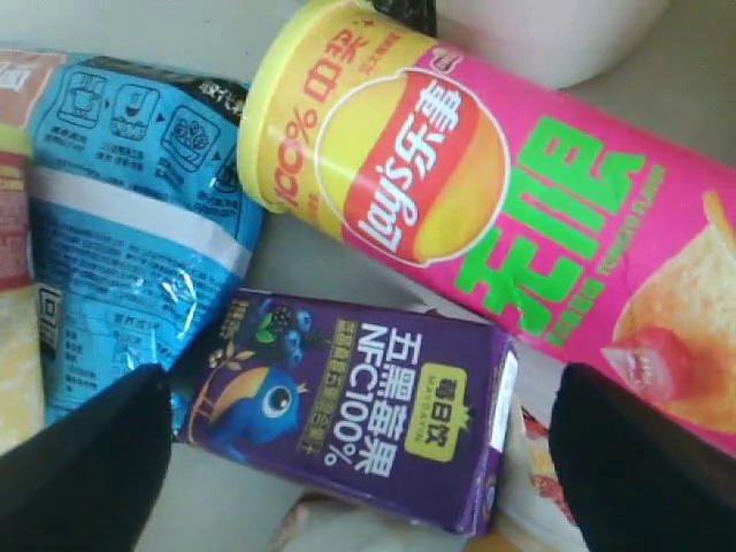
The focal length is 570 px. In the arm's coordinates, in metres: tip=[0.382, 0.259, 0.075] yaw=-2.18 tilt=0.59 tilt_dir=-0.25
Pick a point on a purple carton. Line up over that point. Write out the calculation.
Purple carton: at (346, 420)
Spot straight below the gripper: (384, 395)
Offset right in the image ≈ -0.010 m
Offset up in the image ≈ -0.007 m
Image right, in the arm's axes = (cos(yaw), sin(yaw)) = (cos(-2.18), sin(-2.18)) = (-0.572, -0.820)
Image up, in the arm's axes = (-sin(yaw), cos(yaw)) = (0.820, -0.572)
Move = offset right × image right + offset up × image up = -0.010 × (-0.572, -0.820) + (-0.007) × (0.820, -0.572) = (0.000, 0.012) m
Goal = tip + move = (0.382, 0.259) + (0.000, 0.012) = (0.382, 0.271) m
Distance to move = √(0.000² + 0.012²) = 0.012 m
Lined up already (within 0.02 m)? 0.012 < 0.02, so yes
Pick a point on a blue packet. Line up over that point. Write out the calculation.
Blue packet: at (128, 220)
Spot straight below the gripper: (384, 395)
Offset right in the image ≈ -0.079 m
Offset up in the image ≈ 0.049 m
Image right, in the arm's axes = (cos(yaw), sin(yaw)) = (cos(-2.18), sin(-2.18)) = (-0.572, -0.820)
Image up, in the arm's axes = (-sin(yaw), cos(yaw)) = (0.820, -0.572)
Move = offset right × image right + offset up × image up = -0.079 × (-0.572, -0.820) + 0.049 × (0.820, -0.572) = (0.085, 0.037) m
Goal = tip + move = (0.382, 0.259) + (0.085, 0.037) = (0.467, 0.296) m
Distance to move = √(0.085² + 0.037²) = 0.093 m
Lined up already (within 0.02 m)? 0.093 ≥ 0.02, so no
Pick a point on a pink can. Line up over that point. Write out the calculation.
Pink can: at (518, 220)
Spot straight below the gripper: (384, 395)
Offset right in the image ≈ 0.033 m
Offset up in the image ≈ 0.041 m
Image right, in the arm's axes = (cos(yaw), sin(yaw)) = (cos(-2.18), sin(-2.18)) = (-0.572, -0.820)
Image up, in the arm's axes = (-sin(yaw), cos(yaw)) = (0.820, -0.572)
Move = offset right × image right + offset up × image up = 0.033 × (-0.572, -0.820) + 0.041 × (0.820, -0.572) = (0.015, -0.051) m
Goal = tip + move = (0.382, 0.259) + (0.015, -0.051) = (0.397, 0.208) m
Distance to move = √(0.015² + (-0.051)²) = 0.053 m
Lined up already (within 0.02 m)? 0.053 ≥ 0.02, so no
